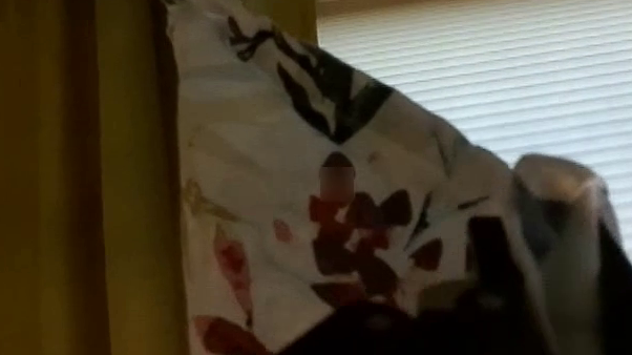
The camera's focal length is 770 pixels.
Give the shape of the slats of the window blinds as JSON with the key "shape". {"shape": "long, thin horizontal strips"}
In the actual world, point [162, 266] is how far from point [57, 290], in inches? The distance of point [162, 266] from point [57, 290] is about 5.2 inches.
Give an estimate of the distance between point [11, 49] and the point near [370, 148]. In inches, please. The actual distance between point [11, 49] and the point near [370, 148] is close to 41.4 inches.
Find the distance between point [293, 89] and the camera. In inches, please. Point [293, 89] appears at a camera distance of 10.6 inches.
Please tell me the depth of the point near [370, 148] as seen from the camera. In inches, please. Judging by eye, the point near [370, 148] is 10.1 inches from the camera.
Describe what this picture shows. A dim close-up shows a whitish fabric with red and dark leaf-like or floral shapes held up in front of bright window blinds, with a yellowish curtain on the left.
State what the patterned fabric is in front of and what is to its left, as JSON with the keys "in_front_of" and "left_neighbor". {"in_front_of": "window blinds", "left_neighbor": "yellowish curtain"}
